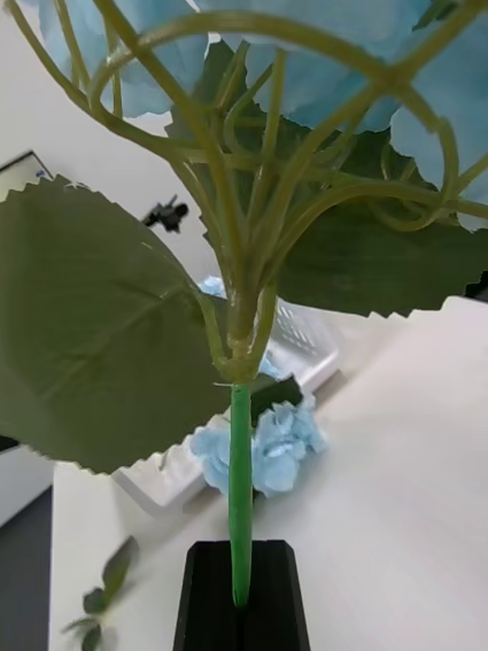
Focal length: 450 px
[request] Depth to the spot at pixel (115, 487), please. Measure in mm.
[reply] 766 millimeters
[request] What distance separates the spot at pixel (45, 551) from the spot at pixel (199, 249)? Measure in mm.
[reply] 1728 millimeters
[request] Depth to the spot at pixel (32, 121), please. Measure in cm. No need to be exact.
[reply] 206 centimeters
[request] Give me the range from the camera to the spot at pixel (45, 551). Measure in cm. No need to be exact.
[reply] 213 centimeters
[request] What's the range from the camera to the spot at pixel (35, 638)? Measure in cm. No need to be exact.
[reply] 171 centimeters
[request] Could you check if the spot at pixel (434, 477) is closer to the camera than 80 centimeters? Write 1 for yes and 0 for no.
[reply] 1
